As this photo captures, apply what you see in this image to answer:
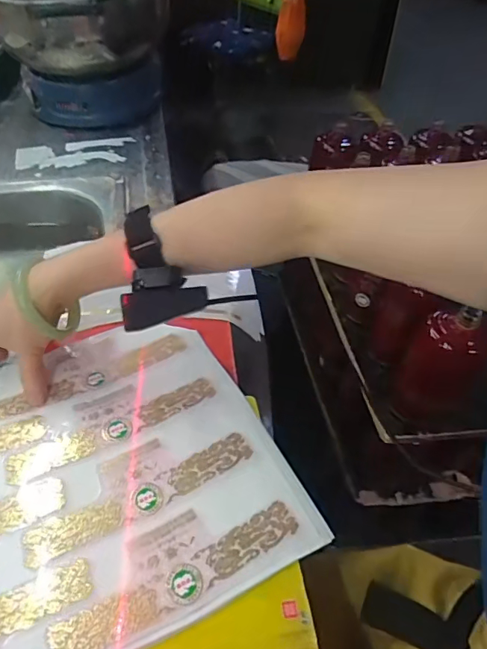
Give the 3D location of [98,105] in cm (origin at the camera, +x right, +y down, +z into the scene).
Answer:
(-26.6, -40.4, 81.4)

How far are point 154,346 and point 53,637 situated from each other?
0.831ft

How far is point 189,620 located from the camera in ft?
1.044

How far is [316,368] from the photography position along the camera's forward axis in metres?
0.935

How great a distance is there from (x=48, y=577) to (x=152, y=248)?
0.827 feet

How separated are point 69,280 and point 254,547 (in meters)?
0.252

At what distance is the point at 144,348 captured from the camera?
47.4 centimetres

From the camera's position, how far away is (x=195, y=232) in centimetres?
35.9

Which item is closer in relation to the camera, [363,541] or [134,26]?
[134,26]

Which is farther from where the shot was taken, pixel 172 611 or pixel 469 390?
pixel 469 390

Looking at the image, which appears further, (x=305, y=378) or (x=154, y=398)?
(x=305, y=378)

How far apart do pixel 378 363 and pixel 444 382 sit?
140 mm

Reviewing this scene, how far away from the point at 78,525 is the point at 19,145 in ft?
2.299

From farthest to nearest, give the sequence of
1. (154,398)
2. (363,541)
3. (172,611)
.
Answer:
(363,541), (154,398), (172,611)

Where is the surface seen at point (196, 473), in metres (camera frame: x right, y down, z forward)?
(-0.040, 0.123, 0.386)

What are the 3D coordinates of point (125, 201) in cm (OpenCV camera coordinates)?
(-17.8, -18.6, 67.3)

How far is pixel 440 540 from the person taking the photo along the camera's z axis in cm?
99.9

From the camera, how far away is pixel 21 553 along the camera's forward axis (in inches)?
13.26

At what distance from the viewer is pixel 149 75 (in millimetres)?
838

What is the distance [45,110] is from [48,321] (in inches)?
24.87

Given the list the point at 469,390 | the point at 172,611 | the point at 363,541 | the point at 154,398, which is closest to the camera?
the point at 172,611

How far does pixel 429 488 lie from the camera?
0.829 meters

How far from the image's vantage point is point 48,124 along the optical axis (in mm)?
826
